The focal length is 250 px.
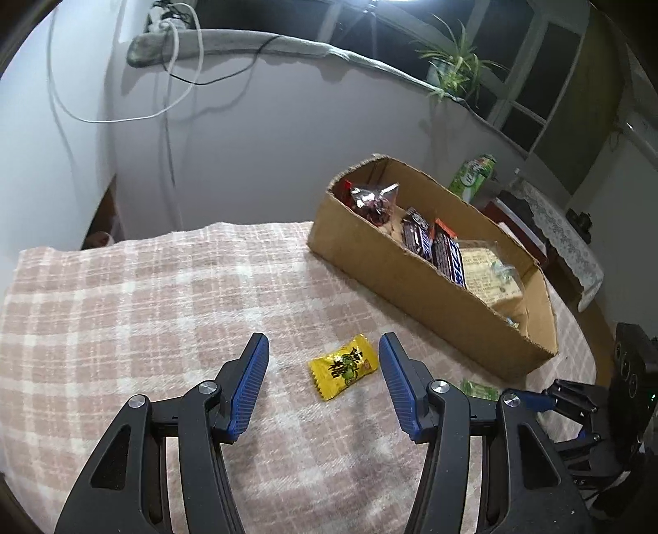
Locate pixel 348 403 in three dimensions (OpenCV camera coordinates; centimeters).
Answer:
(1.6, 8.5, 14.9)

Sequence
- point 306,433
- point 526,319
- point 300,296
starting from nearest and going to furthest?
point 306,433 < point 300,296 < point 526,319

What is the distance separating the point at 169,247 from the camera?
0.181m

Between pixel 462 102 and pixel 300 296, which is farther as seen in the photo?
pixel 462 102

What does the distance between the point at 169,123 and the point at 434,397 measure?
616 millimetres

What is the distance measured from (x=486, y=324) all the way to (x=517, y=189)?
132.3cm

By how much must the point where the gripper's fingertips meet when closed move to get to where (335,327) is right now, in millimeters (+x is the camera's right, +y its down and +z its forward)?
(8, 6, 53)

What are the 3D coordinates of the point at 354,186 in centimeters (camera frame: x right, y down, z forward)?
(2.8, -8.0, 22.5)

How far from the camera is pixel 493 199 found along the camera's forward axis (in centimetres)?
80.9

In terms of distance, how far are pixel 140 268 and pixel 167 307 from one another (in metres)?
0.046

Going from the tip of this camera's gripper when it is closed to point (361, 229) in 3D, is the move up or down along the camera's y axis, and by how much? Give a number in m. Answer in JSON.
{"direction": "up", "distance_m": 0.066}

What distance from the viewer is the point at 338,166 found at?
2.164 ft

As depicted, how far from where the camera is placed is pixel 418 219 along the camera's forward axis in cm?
29.4

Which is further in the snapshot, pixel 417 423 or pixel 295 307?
pixel 295 307

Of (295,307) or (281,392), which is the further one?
(295,307)

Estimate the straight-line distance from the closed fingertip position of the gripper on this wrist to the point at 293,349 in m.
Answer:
0.043

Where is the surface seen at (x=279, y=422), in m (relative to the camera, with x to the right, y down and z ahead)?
(-0.027, 0.089, 0.129)

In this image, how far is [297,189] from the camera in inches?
26.57

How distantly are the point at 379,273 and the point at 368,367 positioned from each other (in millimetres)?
73

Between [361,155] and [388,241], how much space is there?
1.902 ft

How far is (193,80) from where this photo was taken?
34.8cm

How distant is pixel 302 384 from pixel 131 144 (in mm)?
600

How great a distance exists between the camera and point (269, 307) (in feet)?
0.586

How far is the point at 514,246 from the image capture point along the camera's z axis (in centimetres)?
26.4

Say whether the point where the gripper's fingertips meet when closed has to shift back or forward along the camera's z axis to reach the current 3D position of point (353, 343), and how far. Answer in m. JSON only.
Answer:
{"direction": "forward", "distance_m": 0.038}

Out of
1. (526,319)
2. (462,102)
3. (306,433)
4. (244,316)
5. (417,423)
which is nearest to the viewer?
(417,423)

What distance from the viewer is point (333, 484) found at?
110 mm
